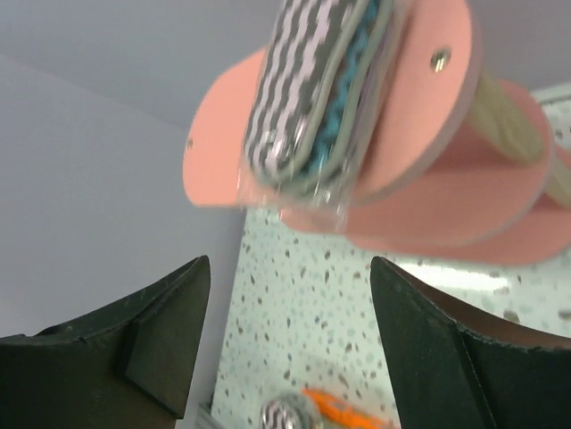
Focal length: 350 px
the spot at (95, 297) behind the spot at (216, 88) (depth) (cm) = 35.2
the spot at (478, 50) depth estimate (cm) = 20.7
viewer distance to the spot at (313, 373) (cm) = 70.5
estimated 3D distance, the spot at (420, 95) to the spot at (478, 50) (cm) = 4.0
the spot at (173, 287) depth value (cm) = 10.4
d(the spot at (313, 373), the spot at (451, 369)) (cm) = 69.0
